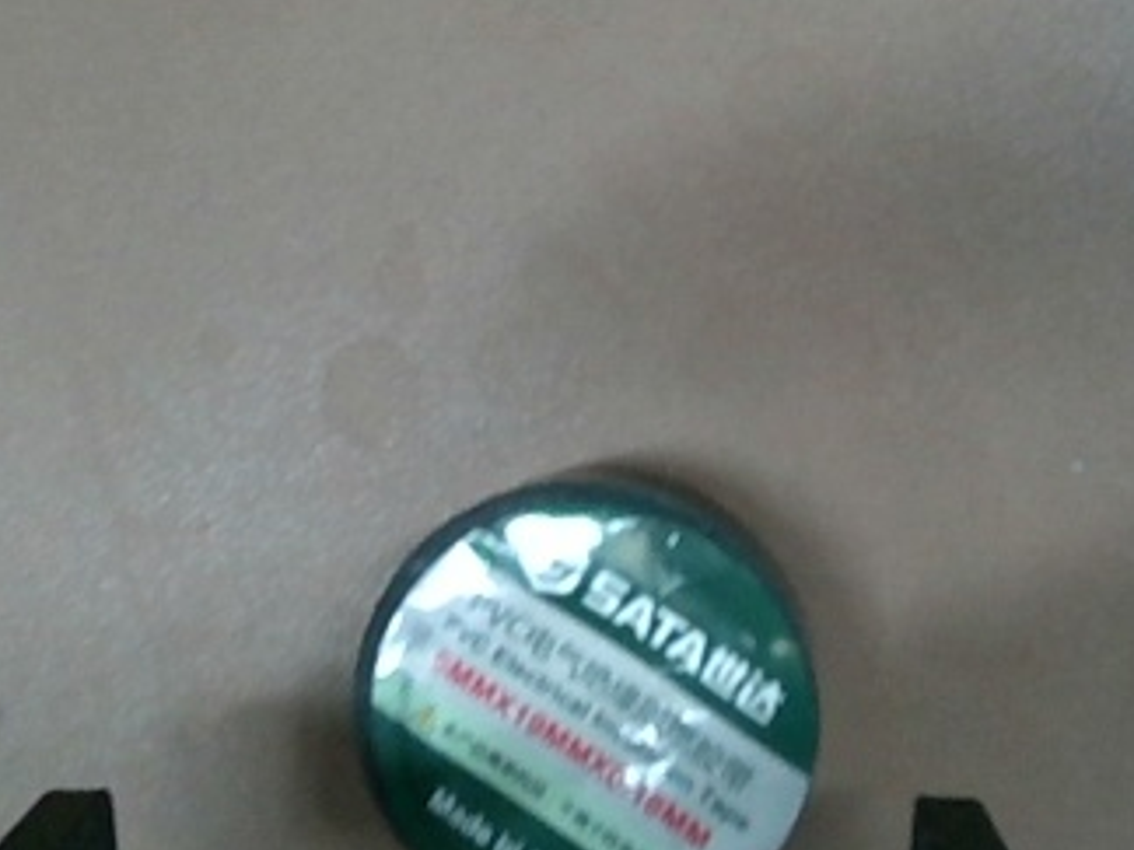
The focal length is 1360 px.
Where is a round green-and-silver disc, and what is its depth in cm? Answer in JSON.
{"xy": [596, 708], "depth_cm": 14.4}
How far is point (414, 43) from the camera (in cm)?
16.8
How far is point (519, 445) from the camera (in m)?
0.17
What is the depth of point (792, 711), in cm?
14.4
